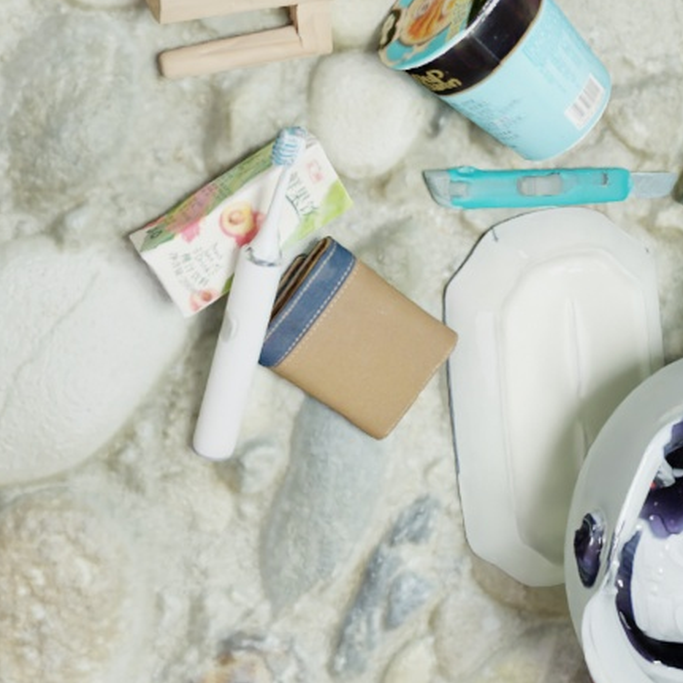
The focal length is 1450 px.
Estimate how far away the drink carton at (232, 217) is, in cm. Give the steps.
Edges: (156, 279), (330, 161)
Actual span parallel to the image plane ≈ 12.6 cm
Apparent span = √((330 - 156)² + (279 - 161)²) = 210 px
Depth = focal length · actual span / apparent span = 1450 · 12.6 / 210 = 87.0 cm
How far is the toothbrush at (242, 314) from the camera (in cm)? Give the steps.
Edges: (293, 126), (211, 460)
Actual span parallel to the image plane ≈ 20.1 cm
Apparent span = √((293 - 211)² + (460 - 126)²) = 344 px
Depth = focal length · actual span / apparent span = 1450 · 20.1 / 344 = 84.7 cm
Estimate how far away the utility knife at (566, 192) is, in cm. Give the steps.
Edges: (427, 189), (674, 189)
Actual span parallel to the image plane ≈ 16.6 cm
Apparent span = 674 - 427 = 247 px
Depth = focal length · actual span / apparent span = 1450 · 16.6 / 247 = 97.4 cm
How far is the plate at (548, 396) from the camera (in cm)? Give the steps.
Edges: (534, 212), (560, 585)
Actual span parallel to the image plane ≈ 25.4 cm
Apparent span = √((560 - 534)² + (585 - 212)²) = 374 px
Depth = focal length · actual span / apparent span = 1450 · 25.4 / 374 = 98.5 cm
